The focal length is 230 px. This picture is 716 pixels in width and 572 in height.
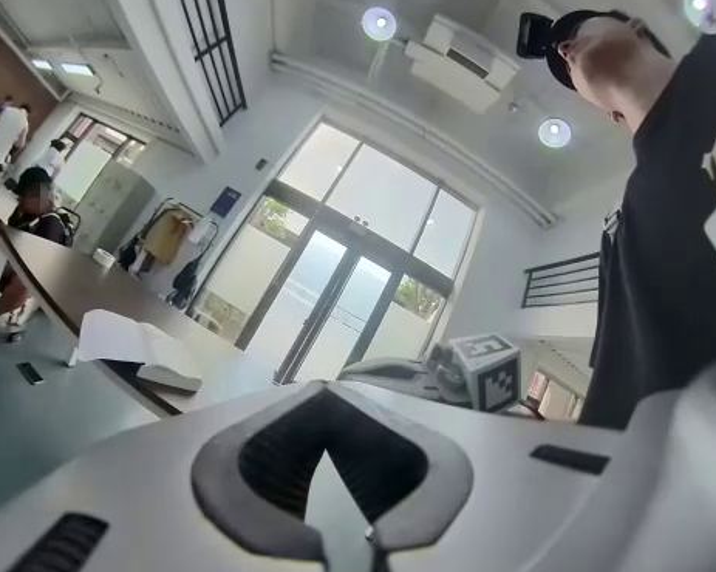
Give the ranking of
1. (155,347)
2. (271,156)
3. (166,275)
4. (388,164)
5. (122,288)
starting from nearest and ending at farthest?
(155,347), (122,288), (166,275), (271,156), (388,164)

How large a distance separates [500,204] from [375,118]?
9.460 ft

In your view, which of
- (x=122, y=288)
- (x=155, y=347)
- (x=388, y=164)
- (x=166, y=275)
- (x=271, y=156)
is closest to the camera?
(x=155, y=347)

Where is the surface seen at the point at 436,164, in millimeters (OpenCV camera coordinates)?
(1480, -2153, 3878)

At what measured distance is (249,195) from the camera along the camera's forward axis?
3.093 metres

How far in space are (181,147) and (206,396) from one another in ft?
14.350

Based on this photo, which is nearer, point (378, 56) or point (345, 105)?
point (378, 56)

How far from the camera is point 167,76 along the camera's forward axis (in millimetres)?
1448

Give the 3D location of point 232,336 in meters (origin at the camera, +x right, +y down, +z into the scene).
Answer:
(-1.828, 0.781, 3.133)

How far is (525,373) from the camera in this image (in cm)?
365.2

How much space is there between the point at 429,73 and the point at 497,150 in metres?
1.982

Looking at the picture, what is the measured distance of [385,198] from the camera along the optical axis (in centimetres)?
393.0

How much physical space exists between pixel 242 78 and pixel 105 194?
291.4 centimetres

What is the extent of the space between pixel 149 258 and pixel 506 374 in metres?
3.737

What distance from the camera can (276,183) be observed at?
136.81 inches

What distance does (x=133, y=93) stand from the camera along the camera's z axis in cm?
199.7

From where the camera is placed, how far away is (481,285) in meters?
3.777

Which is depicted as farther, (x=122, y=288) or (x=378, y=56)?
(x=378, y=56)

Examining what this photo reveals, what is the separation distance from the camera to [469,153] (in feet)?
11.833

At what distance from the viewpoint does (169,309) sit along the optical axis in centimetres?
98.3

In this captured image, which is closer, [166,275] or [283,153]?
[166,275]

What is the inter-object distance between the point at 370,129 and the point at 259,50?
245.6 centimetres

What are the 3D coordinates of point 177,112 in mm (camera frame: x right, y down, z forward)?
(-2173, -2153, 1894)
